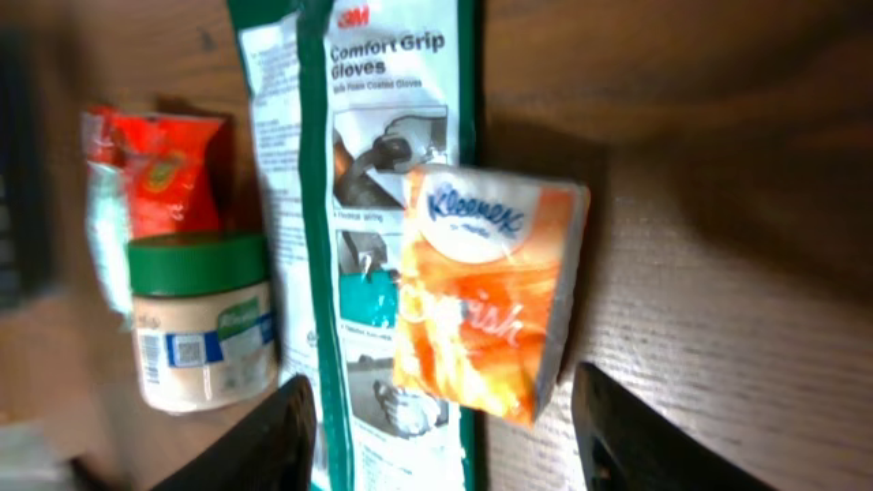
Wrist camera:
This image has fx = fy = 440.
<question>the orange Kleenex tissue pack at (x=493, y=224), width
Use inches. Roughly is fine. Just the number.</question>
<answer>2</answer>
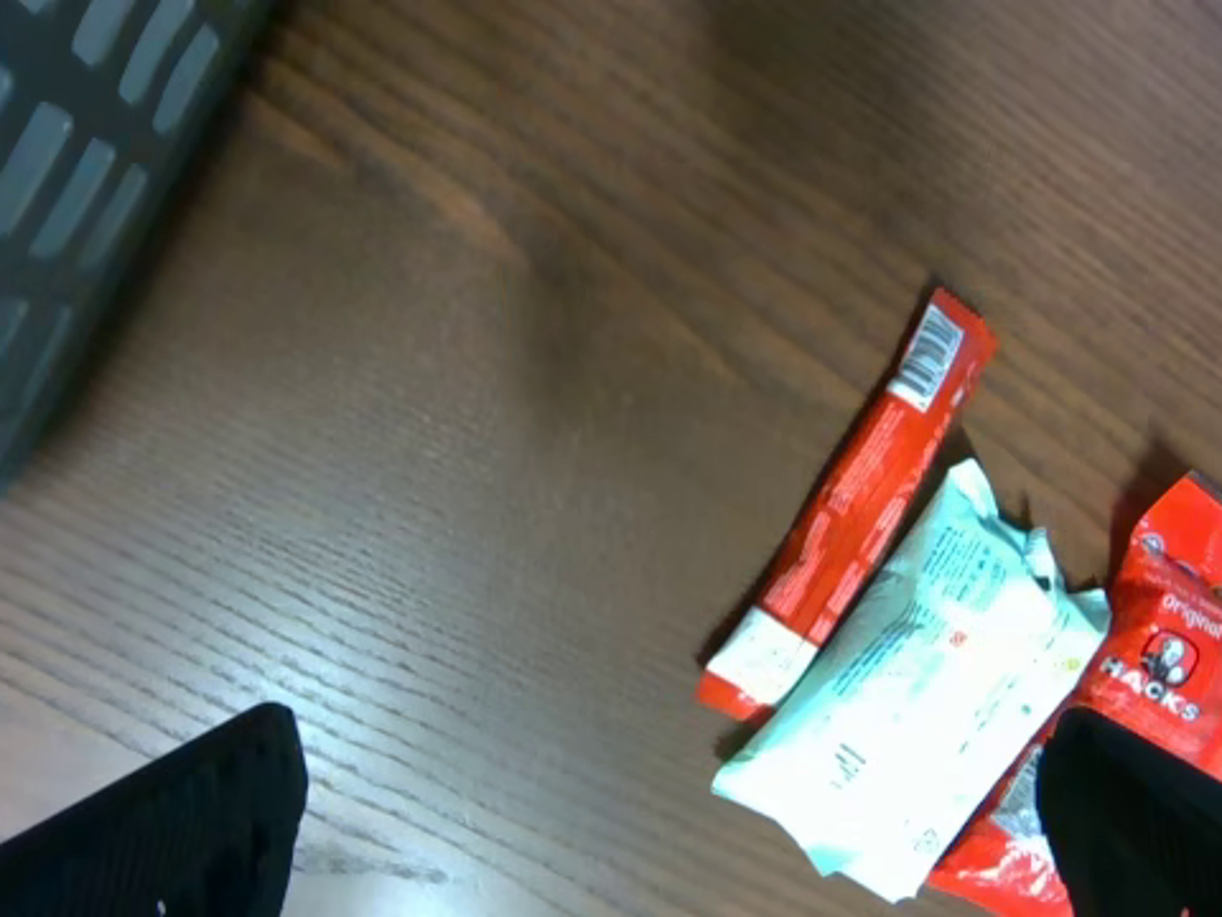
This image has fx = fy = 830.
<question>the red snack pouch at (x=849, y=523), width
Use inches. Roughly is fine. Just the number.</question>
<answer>1</answer>
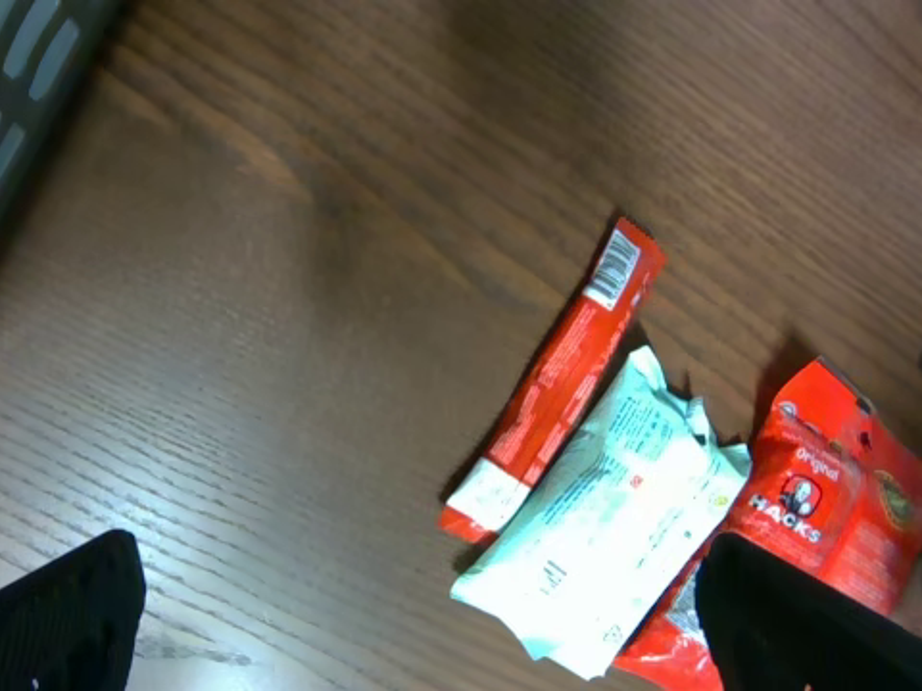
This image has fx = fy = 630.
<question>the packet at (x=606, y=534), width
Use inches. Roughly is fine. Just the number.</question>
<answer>3</answer>
